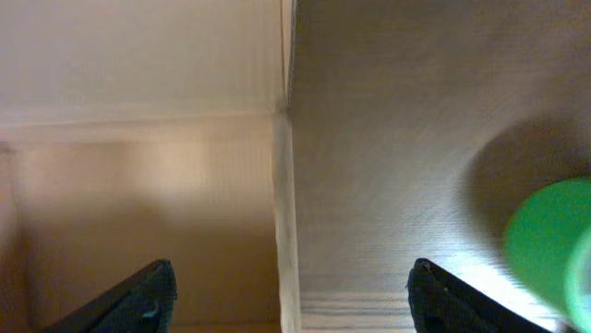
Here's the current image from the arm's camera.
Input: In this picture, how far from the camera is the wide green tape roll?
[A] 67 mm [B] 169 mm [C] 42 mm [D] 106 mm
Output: B
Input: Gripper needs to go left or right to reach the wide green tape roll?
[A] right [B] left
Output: A
